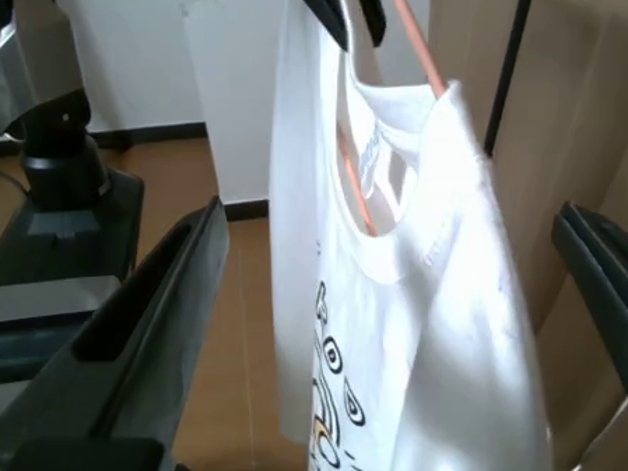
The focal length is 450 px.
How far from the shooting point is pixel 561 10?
895mm

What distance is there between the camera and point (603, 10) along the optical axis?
0.786 metres

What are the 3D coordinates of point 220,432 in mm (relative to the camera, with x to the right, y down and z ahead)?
(-274, 586, 1369)

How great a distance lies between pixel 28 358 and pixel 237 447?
0.995m

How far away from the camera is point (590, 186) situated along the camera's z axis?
2.945ft

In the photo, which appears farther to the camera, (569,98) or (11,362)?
(569,98)

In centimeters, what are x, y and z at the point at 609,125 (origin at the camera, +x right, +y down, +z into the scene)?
(57.5, -21.6, 82.3)

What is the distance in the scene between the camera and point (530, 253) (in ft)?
3.831

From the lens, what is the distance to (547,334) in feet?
3.619

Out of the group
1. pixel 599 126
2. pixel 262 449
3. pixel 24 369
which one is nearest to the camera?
pixel 24 369

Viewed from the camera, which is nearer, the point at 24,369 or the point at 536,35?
the point at 24,369

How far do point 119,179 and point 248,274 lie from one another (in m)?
1.197

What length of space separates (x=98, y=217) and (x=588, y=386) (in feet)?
3.503

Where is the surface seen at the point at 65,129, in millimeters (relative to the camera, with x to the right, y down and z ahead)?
(-273, -118, 526)

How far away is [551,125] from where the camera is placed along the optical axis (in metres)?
0.990

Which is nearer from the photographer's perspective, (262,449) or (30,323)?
(30,323)

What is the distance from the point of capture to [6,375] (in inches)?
18.03

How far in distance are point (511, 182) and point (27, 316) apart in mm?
1129

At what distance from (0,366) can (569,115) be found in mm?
1048

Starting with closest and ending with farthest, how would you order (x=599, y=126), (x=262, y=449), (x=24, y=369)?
(x=24, y=369) < (x=599, y=126) < (x=262, y=449)

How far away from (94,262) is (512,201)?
3.456ft

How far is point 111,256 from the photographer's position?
54.7 cm

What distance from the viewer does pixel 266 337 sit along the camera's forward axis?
1619 mm
